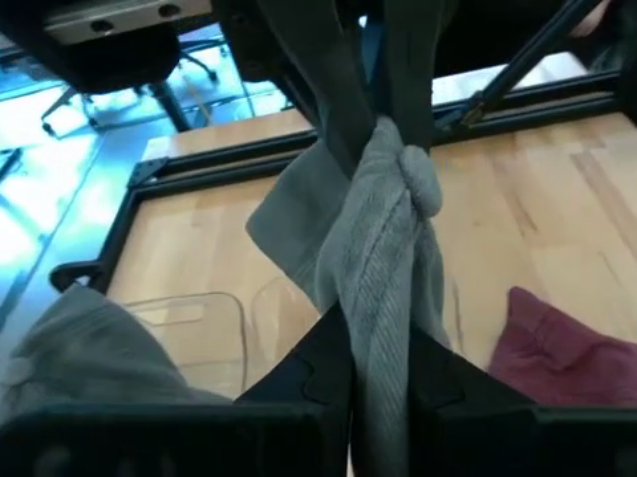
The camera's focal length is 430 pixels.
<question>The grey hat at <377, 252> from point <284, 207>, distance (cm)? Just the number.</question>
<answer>5.9</answer>
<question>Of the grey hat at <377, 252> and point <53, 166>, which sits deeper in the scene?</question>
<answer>point <53, 166></answer>
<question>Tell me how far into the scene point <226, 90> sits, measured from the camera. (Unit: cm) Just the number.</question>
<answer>253.3</answer>
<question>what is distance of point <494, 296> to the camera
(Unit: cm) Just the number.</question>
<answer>43.7</answer>
